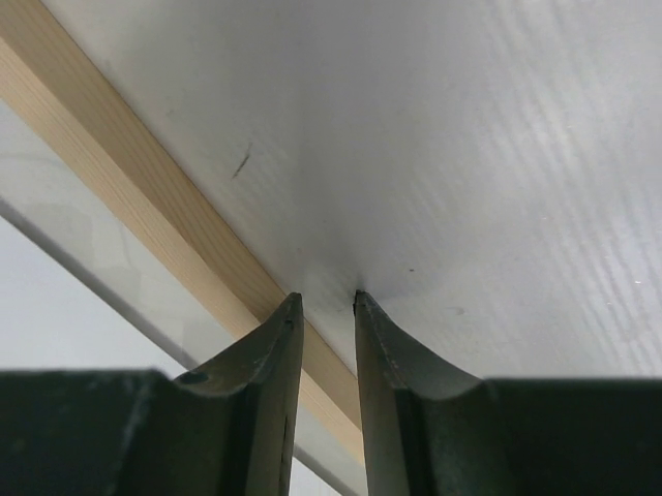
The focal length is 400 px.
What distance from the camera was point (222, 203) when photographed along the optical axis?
0.449 ft

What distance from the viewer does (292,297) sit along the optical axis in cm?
13.7

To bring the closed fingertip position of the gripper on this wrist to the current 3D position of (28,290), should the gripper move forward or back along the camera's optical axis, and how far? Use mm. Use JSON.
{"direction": "forward", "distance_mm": 35}

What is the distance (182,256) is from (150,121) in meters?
0.045

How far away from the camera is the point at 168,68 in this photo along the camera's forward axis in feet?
0.374

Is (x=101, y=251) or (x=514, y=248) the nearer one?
(x=514, y=248)

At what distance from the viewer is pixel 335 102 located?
4.39 inches

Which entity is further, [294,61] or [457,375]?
[294,61]

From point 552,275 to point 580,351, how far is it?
39 millimetres

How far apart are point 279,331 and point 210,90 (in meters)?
0.071

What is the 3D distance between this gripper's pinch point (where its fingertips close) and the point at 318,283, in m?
0.007

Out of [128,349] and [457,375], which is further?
[128,349]

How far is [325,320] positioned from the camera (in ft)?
0.528

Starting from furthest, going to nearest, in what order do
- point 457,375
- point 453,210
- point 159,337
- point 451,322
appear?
point 159,337, point 451,322, point 453,210, point 457,375

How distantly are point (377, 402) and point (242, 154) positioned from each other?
0.273ft

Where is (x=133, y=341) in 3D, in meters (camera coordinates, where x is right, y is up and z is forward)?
(-0.095, -0.044, 0.191)

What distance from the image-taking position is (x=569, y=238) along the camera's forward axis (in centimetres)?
12.3

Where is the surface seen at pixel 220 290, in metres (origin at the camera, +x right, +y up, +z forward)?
(-0.040, -0.014, 0.145)

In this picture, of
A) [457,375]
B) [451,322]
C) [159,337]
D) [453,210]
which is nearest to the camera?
[457,375]

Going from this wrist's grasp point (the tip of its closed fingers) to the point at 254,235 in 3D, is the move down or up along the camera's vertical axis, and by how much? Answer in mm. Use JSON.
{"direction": "up", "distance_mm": 23}

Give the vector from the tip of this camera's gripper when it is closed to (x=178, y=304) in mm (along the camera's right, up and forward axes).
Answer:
(-64, -5, 21)

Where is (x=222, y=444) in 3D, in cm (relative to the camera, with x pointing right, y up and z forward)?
(-1.4, -2.5, 5.2)

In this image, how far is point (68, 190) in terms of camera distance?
0.145 metres

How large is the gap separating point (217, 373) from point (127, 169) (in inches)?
3.23

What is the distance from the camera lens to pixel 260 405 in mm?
63

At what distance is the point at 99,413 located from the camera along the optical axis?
3.1 cm

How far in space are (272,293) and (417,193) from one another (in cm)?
6.7
